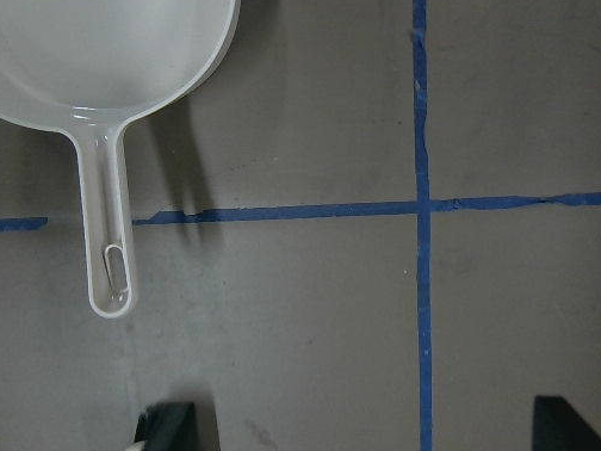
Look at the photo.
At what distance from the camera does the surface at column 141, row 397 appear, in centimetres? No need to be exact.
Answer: 49 cm
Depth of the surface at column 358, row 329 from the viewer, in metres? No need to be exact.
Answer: 0.46 m
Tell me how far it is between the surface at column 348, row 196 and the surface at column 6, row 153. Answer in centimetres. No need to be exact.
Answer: 28 cm
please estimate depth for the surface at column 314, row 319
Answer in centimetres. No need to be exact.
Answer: 46 cm
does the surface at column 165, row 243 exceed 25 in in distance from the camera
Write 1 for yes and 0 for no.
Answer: 0
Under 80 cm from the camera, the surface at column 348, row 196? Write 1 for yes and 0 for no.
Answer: 1
